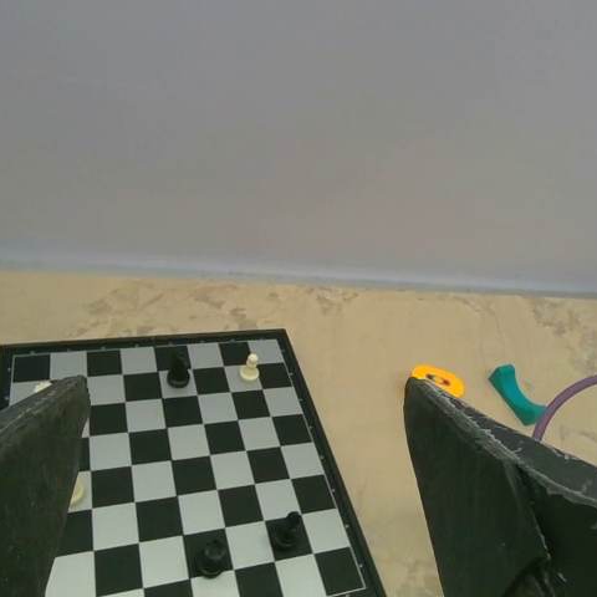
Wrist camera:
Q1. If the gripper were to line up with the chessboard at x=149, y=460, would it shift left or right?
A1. Left, that's it.

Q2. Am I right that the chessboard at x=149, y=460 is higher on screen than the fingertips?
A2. No.

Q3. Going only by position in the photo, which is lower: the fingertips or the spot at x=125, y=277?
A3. In the photo, the fingertips appear lower than the spot at x=125, y=277.

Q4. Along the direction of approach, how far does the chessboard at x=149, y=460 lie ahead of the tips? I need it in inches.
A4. Around 5.4 inches to go.

